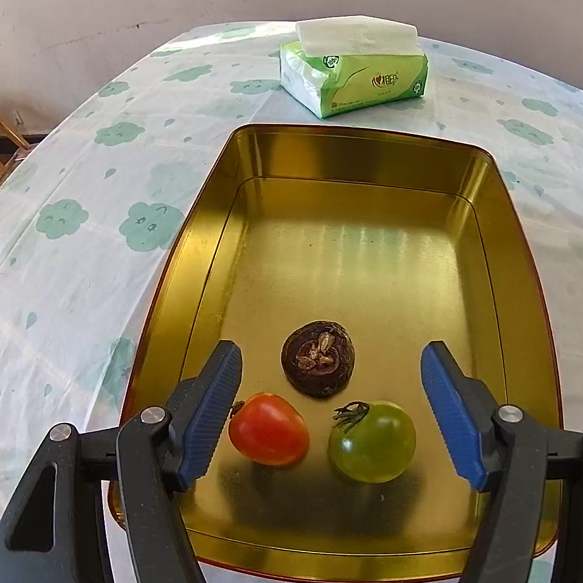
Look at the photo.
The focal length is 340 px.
* **est. distance the red tomato at (268, 429) to the gold tin at (366, 237):** 137 millimeters
* **est. distance the brown fruit at (318, 358) to the green tomato at (373, 442):** 47 millimeters
* **farther object (the brown fruit at (318, 358) | the green tomato at (373, 442)):** The brown fruit
